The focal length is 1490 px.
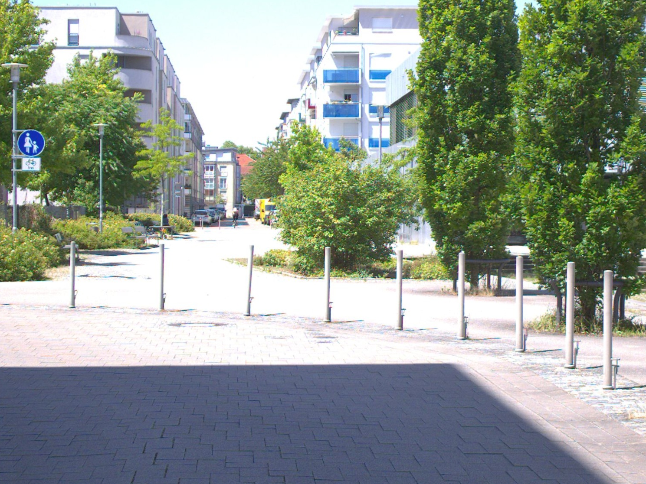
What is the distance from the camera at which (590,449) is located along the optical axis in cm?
941

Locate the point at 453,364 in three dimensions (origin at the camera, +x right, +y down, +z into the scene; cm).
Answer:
(127, 118, 1440)

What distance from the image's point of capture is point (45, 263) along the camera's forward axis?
31531 millimetres

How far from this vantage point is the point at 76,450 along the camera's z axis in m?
9.15

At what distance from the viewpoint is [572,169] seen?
17516 millimetres

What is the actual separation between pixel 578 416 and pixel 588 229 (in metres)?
7.23

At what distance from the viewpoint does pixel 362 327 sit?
61.7 feet

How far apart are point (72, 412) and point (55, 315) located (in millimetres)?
9679

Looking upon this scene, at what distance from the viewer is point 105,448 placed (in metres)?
9.26

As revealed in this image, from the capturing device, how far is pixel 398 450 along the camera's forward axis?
365 inches

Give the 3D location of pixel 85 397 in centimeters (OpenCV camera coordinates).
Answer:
(-191, 125, 1198)

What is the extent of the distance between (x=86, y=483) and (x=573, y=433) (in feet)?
12.1

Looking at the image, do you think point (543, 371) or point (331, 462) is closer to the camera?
point (331, 462)

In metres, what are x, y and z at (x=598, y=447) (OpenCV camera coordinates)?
(1.78, 1.33, 9.61)

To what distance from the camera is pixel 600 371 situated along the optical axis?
13732 millimetres

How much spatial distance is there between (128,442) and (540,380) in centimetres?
488

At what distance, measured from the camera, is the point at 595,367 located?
14.1 meters

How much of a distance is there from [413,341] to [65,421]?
696 cm

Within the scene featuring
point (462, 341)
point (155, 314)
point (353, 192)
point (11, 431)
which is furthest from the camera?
point (353, 192)

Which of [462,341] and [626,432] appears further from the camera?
[462,341]

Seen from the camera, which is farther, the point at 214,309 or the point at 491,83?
the point at 491,83

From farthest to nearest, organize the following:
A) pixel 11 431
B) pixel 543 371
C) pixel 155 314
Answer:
pixel 155 314 > pixel 543 371 > pixel 11 431

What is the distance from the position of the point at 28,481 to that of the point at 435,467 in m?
2.34
